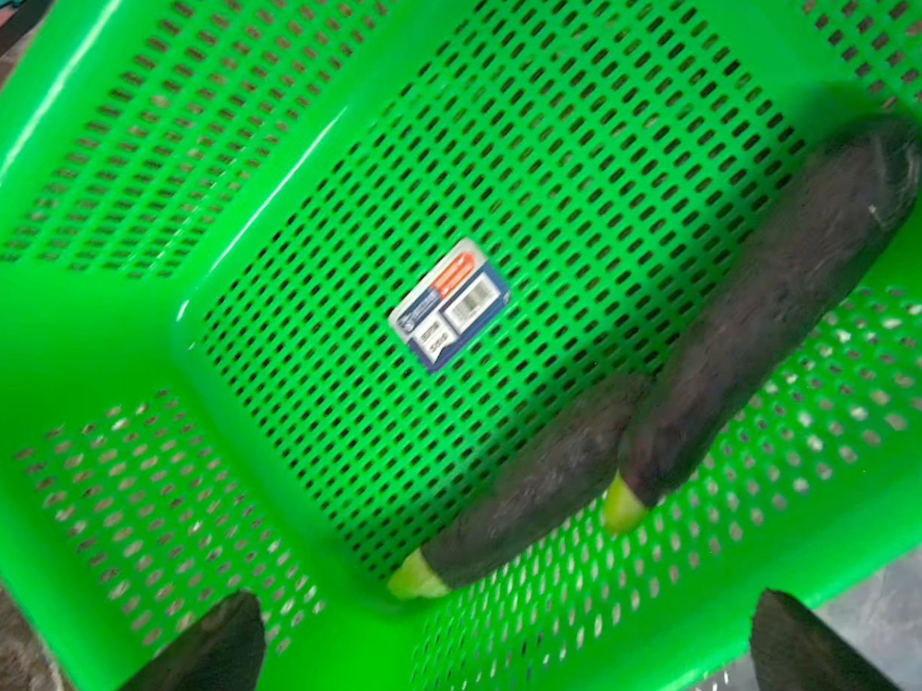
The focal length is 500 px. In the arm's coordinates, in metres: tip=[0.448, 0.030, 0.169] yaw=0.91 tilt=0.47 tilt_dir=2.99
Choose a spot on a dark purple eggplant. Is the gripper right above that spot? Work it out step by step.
Dark purple eggplant: at (835, 219)
Going straight down, the gripper lands at: (571, 451)
Gap right in the image ≈ 0.089 m
Gap up in the image ≈ 0.083 m
Image right, in the arm's axes = (cos(yaw), sin(yaw)) = (cos(0.91), sin(0.91)) = (0.614, 0.790)
Image up, in the arm's axes = (-sin(yaw), cos(yaw)) = (-0.790, 0.614)
Move = gap right · image right + gap up · image up = 0.089 · (0.614, 0.790) + 0.083 · (-0.790, 0.614) = (-0.011, 0.121) m
Target = tip + move = (0.448, 0.030) + (-0.011, 0.121) = (0.437, 0.151) m
Length of the move = √((-0.011)² + 0.121²) = 0.121 m
Lined up (within 0.02 m)? 0.121 ≥ 0.02, so no
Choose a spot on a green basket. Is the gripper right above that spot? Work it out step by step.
Green basket: at (342, 69)
Going straight down, the gripper lands at: (571, 451)
Gap right in the image ≈ -0.102 m
Gap up in the image ≈ 0.149 m
Image right, in the arm's axes = (cos(yaw), sin(yaw)) = (cos(0.91), sin(0.91)) = (0.614, 0.790)
Image up, in the arm's axes = (-sin(yaw), cos(yaw)) = (-0.790, 0.614)
Move = gap right · image right + gap up · image up = -0.102 · (0.614, 0.790) + 0.149 · (-0.790, 0.614) = (-0.180, 0.011) m
Target = tip + move = (0.448, 0.030) + (-0.180, 0.011) = (0.268, 0.041) m
Length of the move = √((-0.180)² + 0.011²) = 0.180 m
Lined up (within 0.02 m)? 0.180 ≥ 0.02, so no
